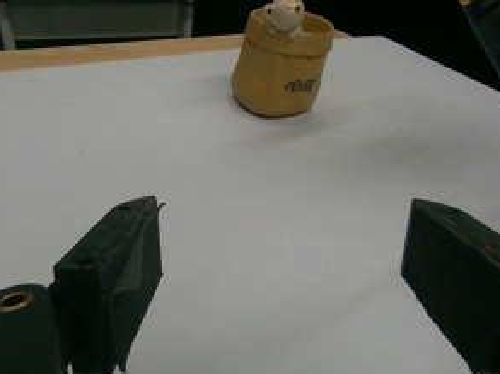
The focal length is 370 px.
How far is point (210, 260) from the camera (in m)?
0.213
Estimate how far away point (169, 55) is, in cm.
42.9
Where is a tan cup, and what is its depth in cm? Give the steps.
Pixel: (279, 65)
Edge pixels: (242, 52), (321, 74)
Span in the image = sqrt((321 - 242)^2 + (74 - 52)^2) = 82 px
Physical span ≈ 7.5 cm
Distance from the camera = focal length * physical span / span in the image = 370 * 7.5 / 82 = 33.8 cm
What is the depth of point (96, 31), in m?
1.575
